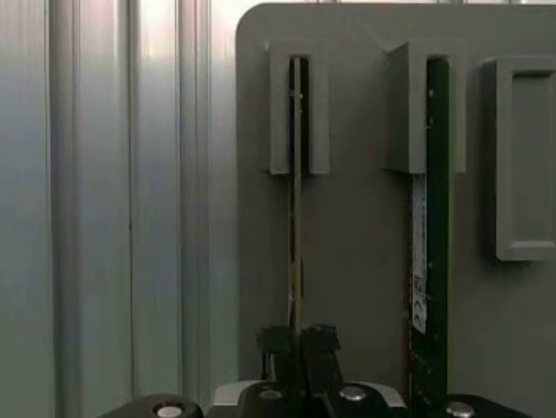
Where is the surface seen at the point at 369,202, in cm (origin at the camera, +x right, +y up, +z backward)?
(2.7, 0.2, -18.6)

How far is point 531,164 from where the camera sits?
0.588ft

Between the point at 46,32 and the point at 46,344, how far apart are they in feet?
0.315

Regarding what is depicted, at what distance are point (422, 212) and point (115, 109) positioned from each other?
96 millimetres

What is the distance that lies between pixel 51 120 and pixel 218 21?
60 millimetres

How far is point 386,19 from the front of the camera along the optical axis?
0.182m

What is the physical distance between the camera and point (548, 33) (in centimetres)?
18.4

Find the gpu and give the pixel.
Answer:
(298, 207)

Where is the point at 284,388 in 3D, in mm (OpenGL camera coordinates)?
(1, -32, -115)

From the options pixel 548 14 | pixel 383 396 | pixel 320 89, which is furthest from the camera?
pixel 548 14

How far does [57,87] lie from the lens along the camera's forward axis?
187 mm

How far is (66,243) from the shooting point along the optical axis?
19.2 cm

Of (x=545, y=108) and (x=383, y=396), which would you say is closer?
(x=383, y=396)

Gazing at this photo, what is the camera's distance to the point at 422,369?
0.590 feet

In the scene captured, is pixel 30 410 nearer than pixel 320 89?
No

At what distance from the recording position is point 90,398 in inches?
7.75

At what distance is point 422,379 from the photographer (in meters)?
0.180

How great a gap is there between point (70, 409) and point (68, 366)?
13mm
